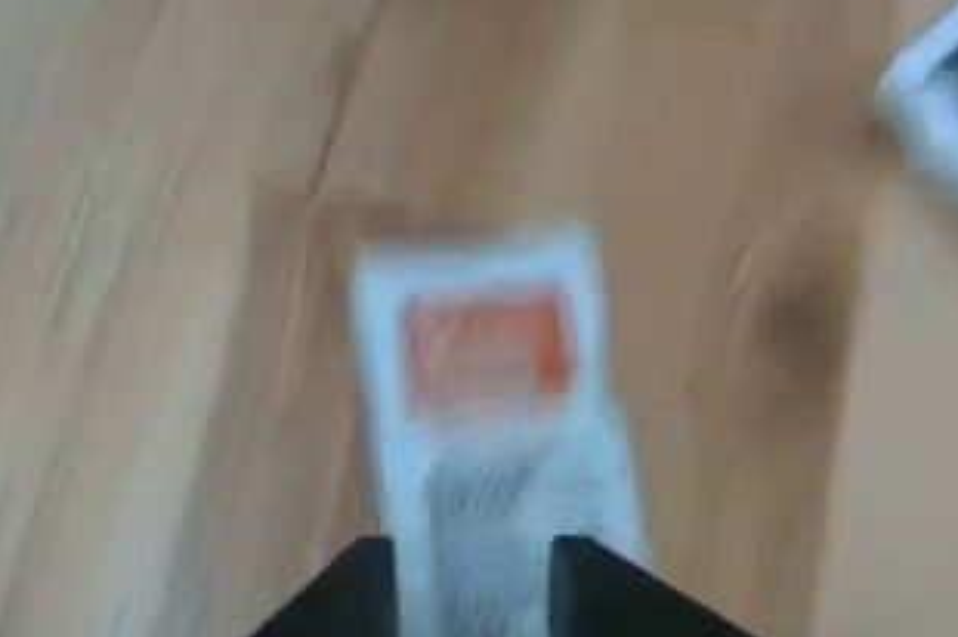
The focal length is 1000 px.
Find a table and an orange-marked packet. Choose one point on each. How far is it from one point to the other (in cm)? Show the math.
Table: at (10, 313), depth ≈ 13.7 cm
Orange-marked packet: at (480, 453), depth ≈ 12.8 cm
Gap across the image ≈ 6.6 cm
Depth gap = 13.7 - 12.8 = 0.9 cm
Distance = sqrt(gap across the image^2 + depth gap^2) = sqrt(6.6^2 + 0.9^2) = 6.7 cm
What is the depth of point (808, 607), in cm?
12.0
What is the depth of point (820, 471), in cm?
12.5
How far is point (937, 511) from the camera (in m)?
0.123
